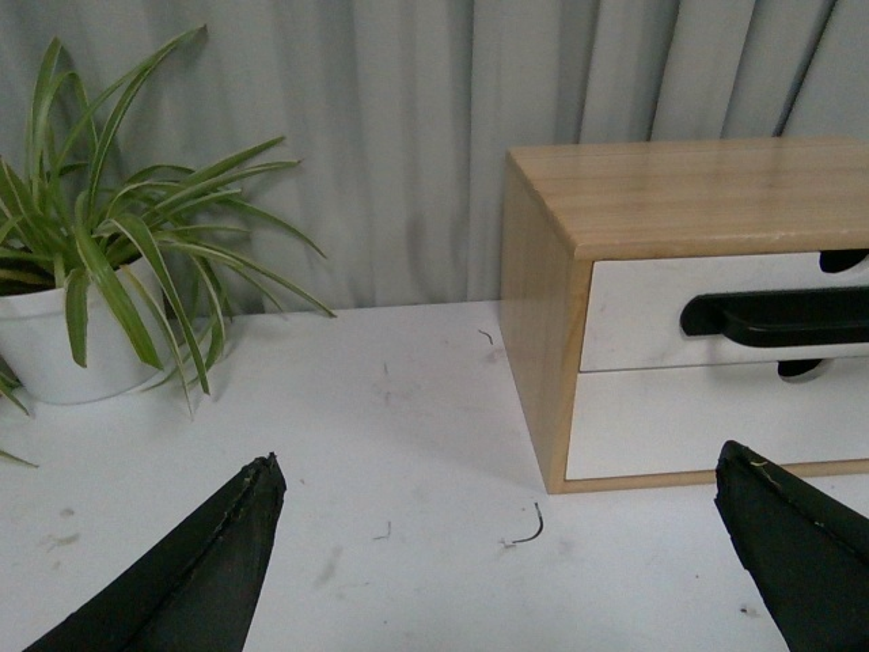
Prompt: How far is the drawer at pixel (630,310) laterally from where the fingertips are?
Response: right by 11.3 centimeters

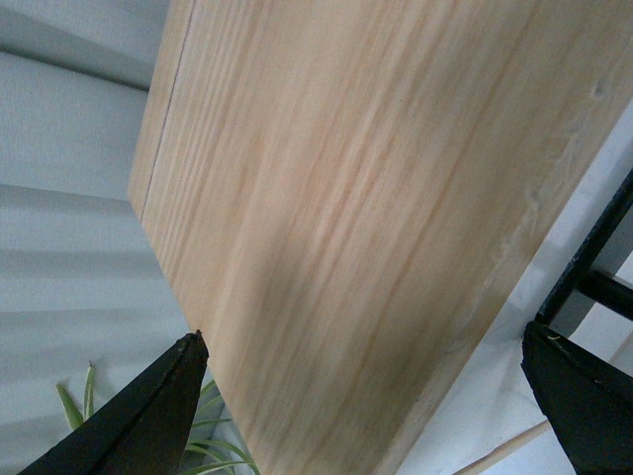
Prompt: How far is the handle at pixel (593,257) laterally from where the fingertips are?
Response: right by 5.7 centimeters

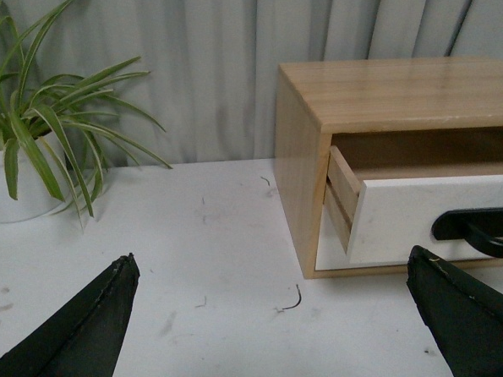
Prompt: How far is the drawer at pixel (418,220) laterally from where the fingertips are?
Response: right by 13.7 centimeters

